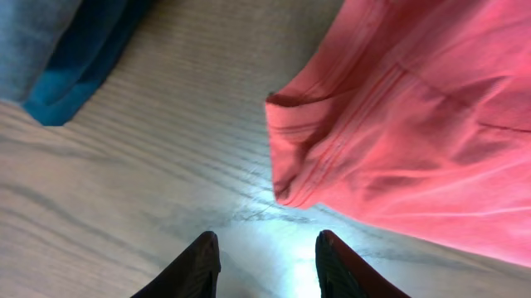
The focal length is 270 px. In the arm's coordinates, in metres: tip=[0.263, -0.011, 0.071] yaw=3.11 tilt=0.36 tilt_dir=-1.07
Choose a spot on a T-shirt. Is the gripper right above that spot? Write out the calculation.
T-shirt: pixel (399, 117)
Where the gripper would land: (289, 185)
Offset right in the image ≈ 0.060 m
Offset up in the image ≈ 0.044 m
Image right, in the arm's axes = (cos(yaw), sin(yaw)) = (cos(3.11), sin(3.11)) = (-1.000, 0.032)
Image up, in the arm's axes = (-sin(yaw), cos(yaw)) = (-0.032, -1.000)
Move = offset right × image right + offset up × image up = 0.060 × (-1.000, 0.032) + 0.044 × (-0.032, -1.000) = (-0.061, -0.042) m
New position = tip + move = (0.263, -0.011) + (-0.061, -0.042) = (0.202, -0.053) m
Length of the move = √((-0.061)² + (-0.042)²) = 0.074 m
Lined up (within 0.02 m)? 0.074 ≥ 0.02, so no
